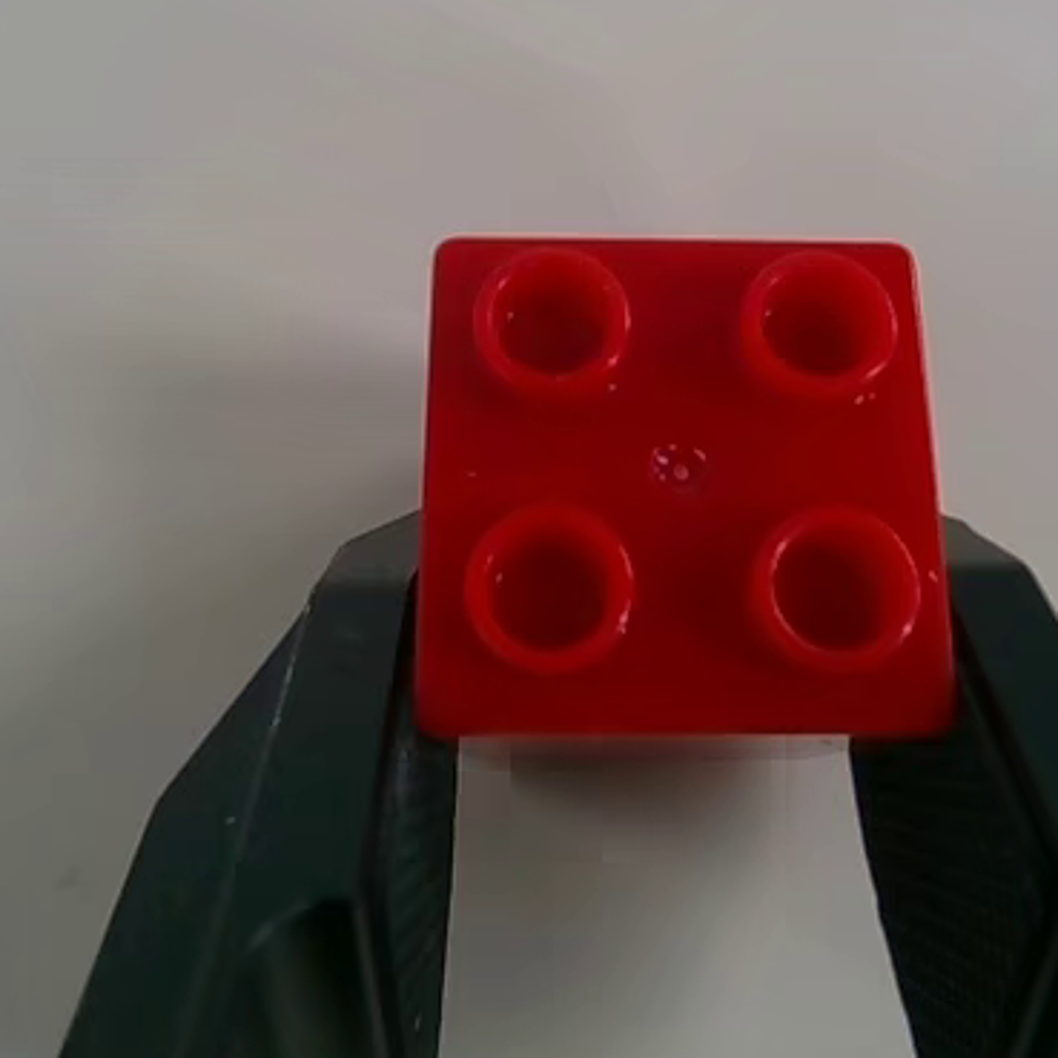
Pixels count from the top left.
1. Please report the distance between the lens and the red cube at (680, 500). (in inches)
2.8 inches
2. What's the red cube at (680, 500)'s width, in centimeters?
3.3 centimeters
